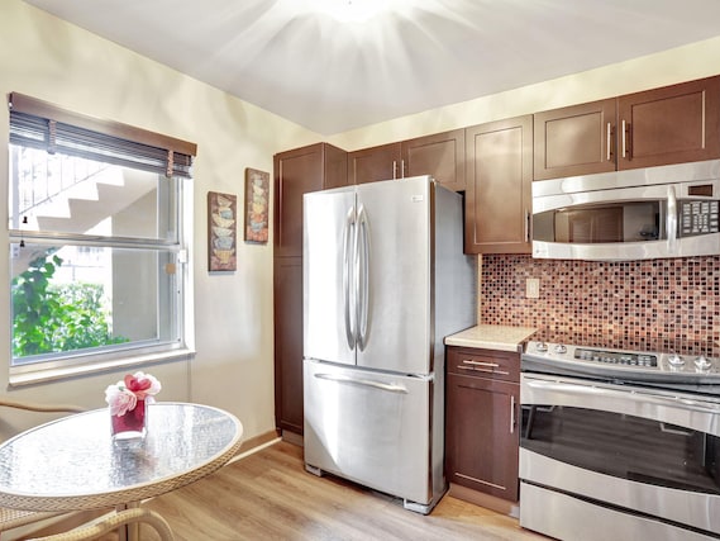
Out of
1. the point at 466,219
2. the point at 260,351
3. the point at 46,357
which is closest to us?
the point at 46,357

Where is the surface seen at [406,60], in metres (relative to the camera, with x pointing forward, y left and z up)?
(2.35, -0.28, 1.27)

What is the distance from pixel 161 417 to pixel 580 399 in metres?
1.92

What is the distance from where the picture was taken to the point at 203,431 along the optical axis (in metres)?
1.50

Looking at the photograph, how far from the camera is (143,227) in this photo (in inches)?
96.6

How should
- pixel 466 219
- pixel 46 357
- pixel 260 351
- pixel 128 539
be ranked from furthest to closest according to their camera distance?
pixel 260 351 > pixel 466 219 > pixel 46 357 > pixel 128 539

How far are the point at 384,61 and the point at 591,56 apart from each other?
1227 millimetres

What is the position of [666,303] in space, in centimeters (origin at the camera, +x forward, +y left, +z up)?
(224, -177, -19)

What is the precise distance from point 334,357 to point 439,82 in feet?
6.42

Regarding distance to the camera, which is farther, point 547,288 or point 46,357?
point 547,288

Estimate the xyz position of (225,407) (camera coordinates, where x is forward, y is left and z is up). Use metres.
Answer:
(2.75, 0.95, -0.96)

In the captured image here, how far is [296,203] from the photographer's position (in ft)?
9.87

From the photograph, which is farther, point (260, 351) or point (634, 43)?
point (260, 351)

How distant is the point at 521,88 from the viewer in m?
2.71

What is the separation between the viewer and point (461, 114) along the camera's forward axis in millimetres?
2955

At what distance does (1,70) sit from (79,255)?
913 mm

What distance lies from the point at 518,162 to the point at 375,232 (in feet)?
3.20

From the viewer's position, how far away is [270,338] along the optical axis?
313cm

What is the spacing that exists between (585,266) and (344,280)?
5.02 feet

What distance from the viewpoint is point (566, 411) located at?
1.93m

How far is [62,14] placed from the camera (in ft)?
6.38

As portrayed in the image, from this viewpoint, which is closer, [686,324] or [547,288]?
[686,324]

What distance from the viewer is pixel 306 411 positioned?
2609 millimetres
